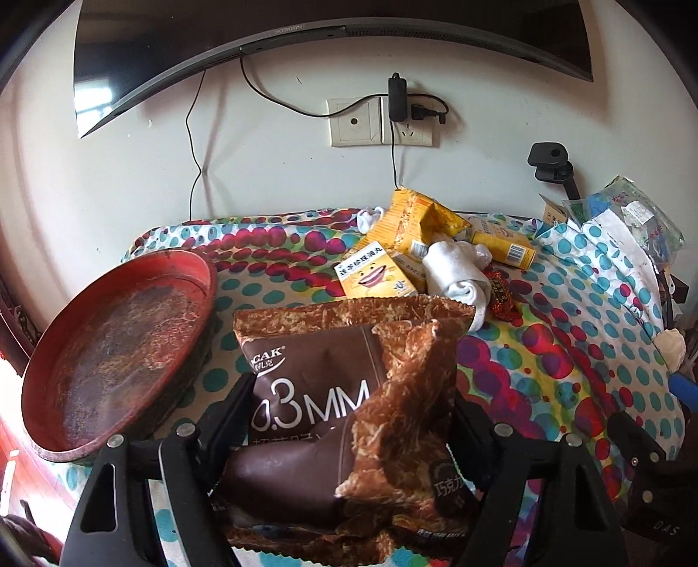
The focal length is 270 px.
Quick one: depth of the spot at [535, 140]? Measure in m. 0.337 meters
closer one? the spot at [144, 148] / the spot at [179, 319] the spot at [179, 319]
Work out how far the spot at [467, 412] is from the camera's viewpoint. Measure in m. 0.082 meters
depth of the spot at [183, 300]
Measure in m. 0.288 meters
